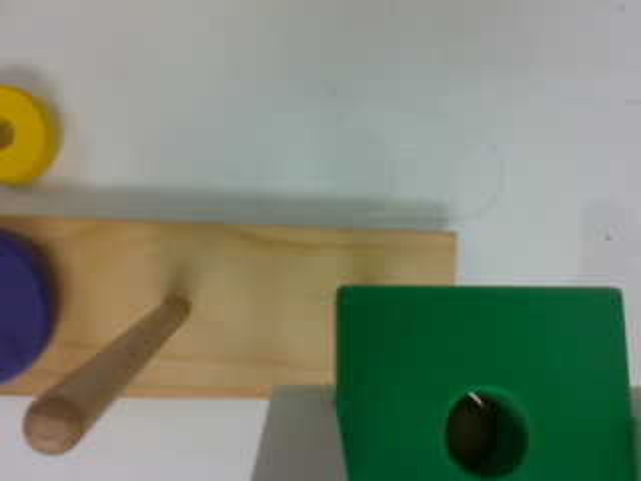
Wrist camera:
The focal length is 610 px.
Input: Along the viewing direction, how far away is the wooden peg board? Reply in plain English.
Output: From where the picture was taken, the wooden peg board is about 304mm away.
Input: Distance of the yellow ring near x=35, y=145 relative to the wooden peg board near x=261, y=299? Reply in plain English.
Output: Between the wooden peg board near x=261, y=299 and the yellow ring near x=35, y=145, the distance is 132mm.
